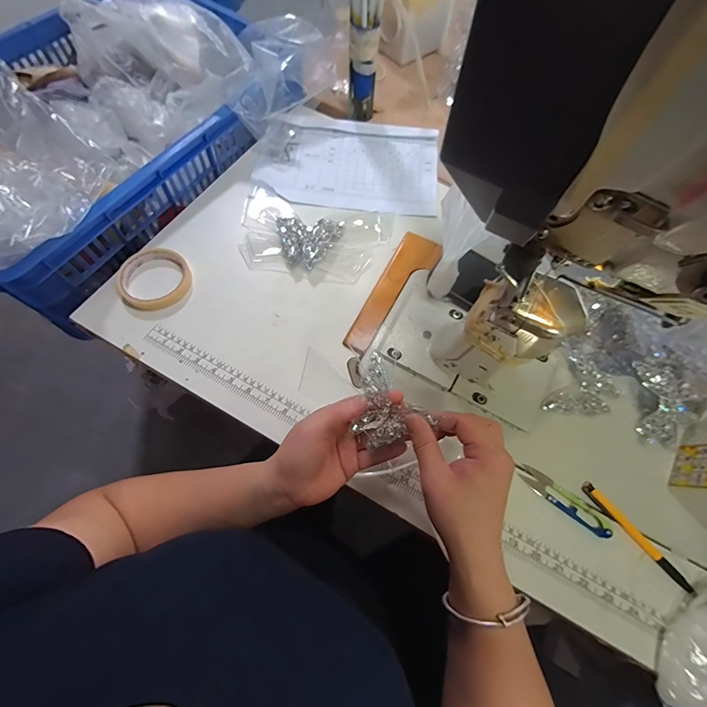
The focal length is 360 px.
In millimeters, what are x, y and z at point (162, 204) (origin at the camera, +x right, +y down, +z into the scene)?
(-293, -228, 553)

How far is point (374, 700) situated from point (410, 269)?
0.43m

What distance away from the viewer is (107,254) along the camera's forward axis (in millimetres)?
520

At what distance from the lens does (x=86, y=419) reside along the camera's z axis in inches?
44.51

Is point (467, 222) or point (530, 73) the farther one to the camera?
point (467, 222)

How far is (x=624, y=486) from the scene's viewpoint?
41.4 cm

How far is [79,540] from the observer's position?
0.27 meters

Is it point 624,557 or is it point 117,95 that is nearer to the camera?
point 624,557

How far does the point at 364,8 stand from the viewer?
1.614ft

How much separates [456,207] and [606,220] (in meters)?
0.27

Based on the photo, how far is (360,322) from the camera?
18.59 inches

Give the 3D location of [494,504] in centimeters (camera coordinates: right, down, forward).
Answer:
(10.7, 11.4, 27.3)

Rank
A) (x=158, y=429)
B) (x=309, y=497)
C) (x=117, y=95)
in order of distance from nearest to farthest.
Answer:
(x=309, y=497) → (x=117, y=95) → (x=158, y=429)

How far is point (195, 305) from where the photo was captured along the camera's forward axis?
0.48m

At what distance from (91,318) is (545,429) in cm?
57.8

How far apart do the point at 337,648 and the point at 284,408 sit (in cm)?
23.6

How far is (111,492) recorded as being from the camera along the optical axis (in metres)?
0.35

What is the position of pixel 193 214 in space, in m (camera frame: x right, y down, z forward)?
(-0.239, -0.208, 0.540)

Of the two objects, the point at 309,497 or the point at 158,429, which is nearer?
the point at 309,497

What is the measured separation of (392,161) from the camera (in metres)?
0.60

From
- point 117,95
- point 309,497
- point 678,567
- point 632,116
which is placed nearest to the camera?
point 632,116

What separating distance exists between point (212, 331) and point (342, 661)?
365mm

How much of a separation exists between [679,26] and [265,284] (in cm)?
45.3
